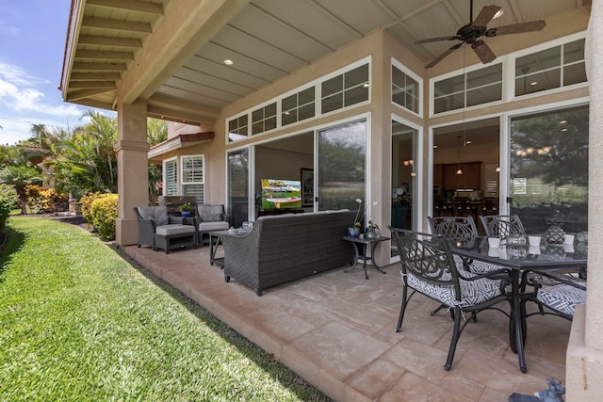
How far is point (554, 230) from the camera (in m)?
2.268
